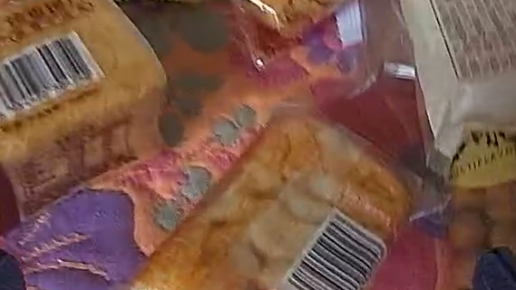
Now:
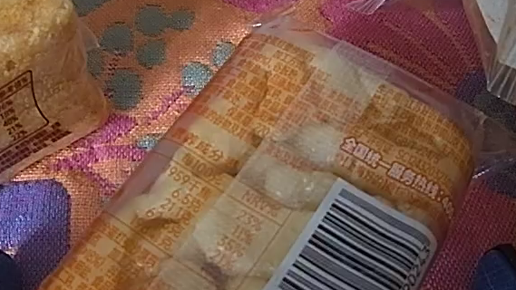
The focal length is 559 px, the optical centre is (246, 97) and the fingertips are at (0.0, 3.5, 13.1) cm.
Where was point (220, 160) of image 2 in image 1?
[264, 189]
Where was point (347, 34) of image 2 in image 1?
[332, 112]
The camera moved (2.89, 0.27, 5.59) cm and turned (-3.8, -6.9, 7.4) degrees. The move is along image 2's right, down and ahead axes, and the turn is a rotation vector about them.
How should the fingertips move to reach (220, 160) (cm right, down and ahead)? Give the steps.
Same point in image 1: (264, 189)
Lens distortion: small
With the camera's turn undone = (264, 189) rotated by (3.8, 6.9, -7.4) degrees = (341, 145)
Shift in x = 341 - 220 = 121 px
Pixels from centre = 341 - 246 = 95 px
Depth = (focal length * move right - pixels from centre * move ahead) / shift = (559 * 2.89 - 95 * 5.59) / 121 = (1615.51 - 531.05) / 121 = 1084.46 / 121 = 9.0 cm
Right of the camera = (x - centre x) * depth / focal length = (220 - 246) * 9.0 / 559 = -0.4 cm
Down from the camera = (y - centre y) * depth / focal length = (160 - 97) * 9.0 / 559 = 1.0 cm
Offset = (right, down, depth) - fingertips = (-0.4, 1.0, 9.0) - (0.0, 3.5, 13.1) = (-0.4, -2.5, -4.1) cm
Between the fingers? no
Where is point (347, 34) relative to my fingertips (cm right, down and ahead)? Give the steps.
Same point in image 1: (332, 112)
Lens distortion: small
With the camera's turn undone = (332, 112) rotated by (3.8, 6.9, -7.4) degrees = (401, 59)
Shift in x = 401 - 347 = 54 px
Pixels from centre = 401 - 246 = 155 px
Depth = (focal length * move right - pixels from centre * move ahead) / shift = (559 * 2.89 - 155 * 5.59) / 54 = (1615.51 - 866.45) / 54 = 749.06 / 54 = 13.9 cm
Right of the camera = (x - centre x) * depth / focal length = (347 - 246) * 13.9 / 559 = 2.5 cm
Down from the camera = (y - centre y) * depth / focal length = (34 - 97) * 13.9 / 559 = -1.6 cm
Offset = (right, down, depth) - fingertips = (2.5, -1.6, 13.9) - (0.0, 3.5, 13.1) = (2.5, -5.1, 0.8) cm
Between the fingers? no
